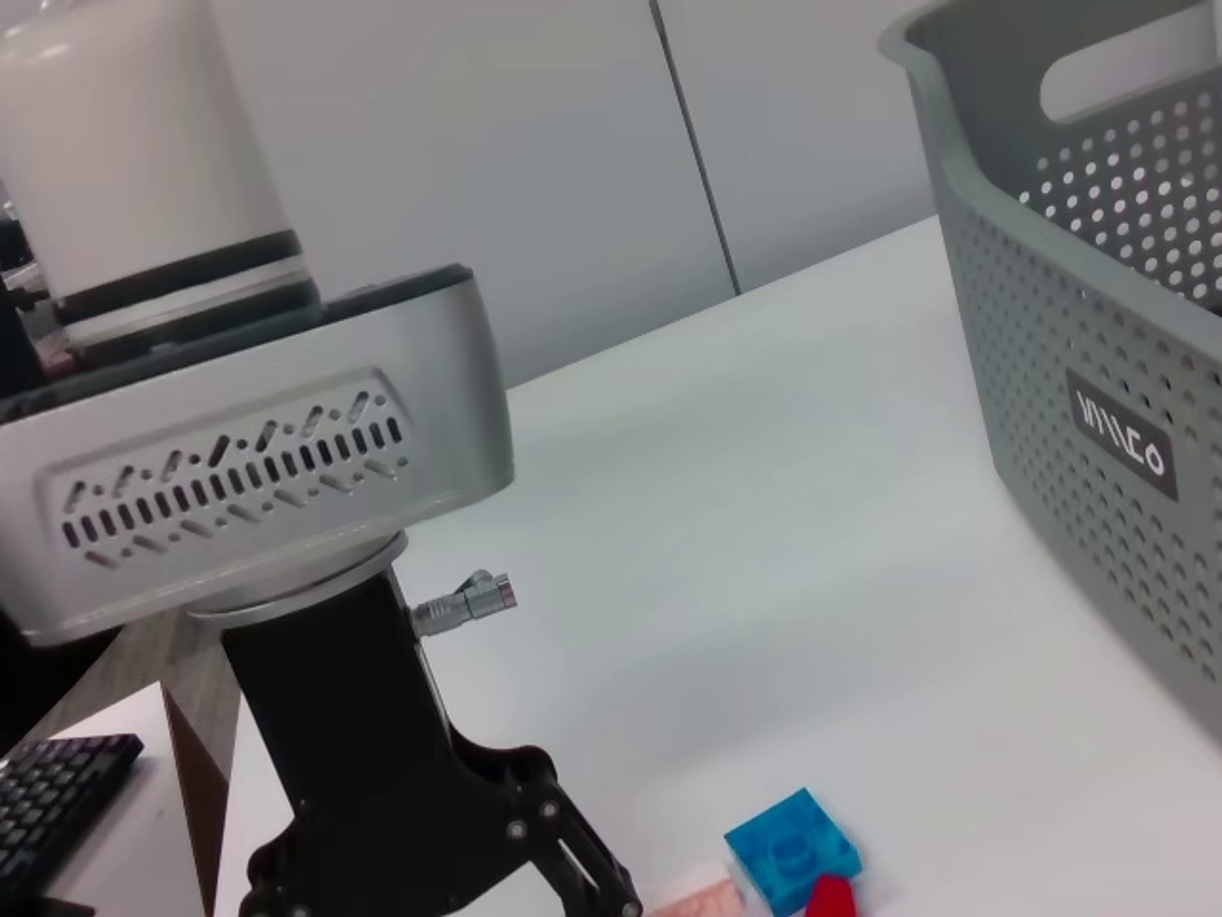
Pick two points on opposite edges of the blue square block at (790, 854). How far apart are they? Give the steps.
Real span ≈ 3.1 cm
Endpoints: (750, 880), (834, 827)
Span in pixels = √((834 - 750)² + (880 - 827)²) = 99 px
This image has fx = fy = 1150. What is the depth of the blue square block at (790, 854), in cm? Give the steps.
Depth = focal length × real span / span in pixels = 1150 × 3.1 / 99 = 36.0 cm
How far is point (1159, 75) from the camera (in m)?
0.79
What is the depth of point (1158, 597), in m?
0.35
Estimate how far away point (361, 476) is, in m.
0.23
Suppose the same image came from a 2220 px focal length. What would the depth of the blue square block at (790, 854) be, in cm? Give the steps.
Depth = focal length × real span / span in pixels = 2220 × 3.1 / 99 = 69.5 cm
